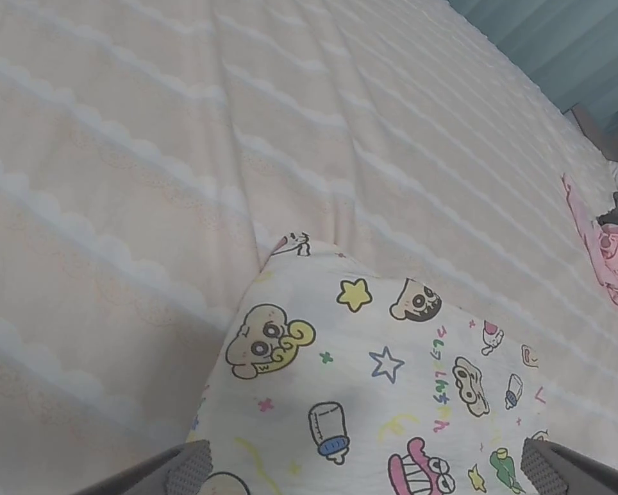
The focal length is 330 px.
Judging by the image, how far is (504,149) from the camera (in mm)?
538

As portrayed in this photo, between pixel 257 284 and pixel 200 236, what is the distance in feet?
0.18

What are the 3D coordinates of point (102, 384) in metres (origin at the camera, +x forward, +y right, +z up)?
(0.166, -0.119, -0.073)

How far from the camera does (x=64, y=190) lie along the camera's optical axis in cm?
20.3

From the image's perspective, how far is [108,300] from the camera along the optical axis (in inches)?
7.38

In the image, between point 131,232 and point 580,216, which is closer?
point 131,232

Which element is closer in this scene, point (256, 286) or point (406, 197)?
point (256, 286)

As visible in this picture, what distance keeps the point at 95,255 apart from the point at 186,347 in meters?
0.08

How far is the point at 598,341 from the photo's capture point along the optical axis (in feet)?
1.38

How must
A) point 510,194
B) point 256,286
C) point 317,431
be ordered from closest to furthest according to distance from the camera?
point 317,431 → point 256,286 → point 510,194

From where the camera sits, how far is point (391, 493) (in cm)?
15.3

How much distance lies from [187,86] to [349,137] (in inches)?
6.38

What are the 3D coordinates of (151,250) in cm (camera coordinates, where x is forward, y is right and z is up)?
(21.2, -10.3, -0.1)

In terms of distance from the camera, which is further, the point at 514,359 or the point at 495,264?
the point at 495,264

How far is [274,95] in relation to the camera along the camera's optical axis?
1.062ft

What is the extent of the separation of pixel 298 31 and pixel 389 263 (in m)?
0.32

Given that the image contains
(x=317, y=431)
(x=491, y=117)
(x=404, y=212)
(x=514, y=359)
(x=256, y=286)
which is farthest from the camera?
(x=491, y=117)

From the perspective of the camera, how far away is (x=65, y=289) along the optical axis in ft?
0.59

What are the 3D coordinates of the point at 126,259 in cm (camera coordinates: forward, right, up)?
(20.3, -11.6, -0.6)

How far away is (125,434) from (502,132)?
0.72m

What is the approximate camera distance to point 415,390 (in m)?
0.20

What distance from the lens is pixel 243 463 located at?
0.480ft

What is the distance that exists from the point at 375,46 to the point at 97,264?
0.49 metres
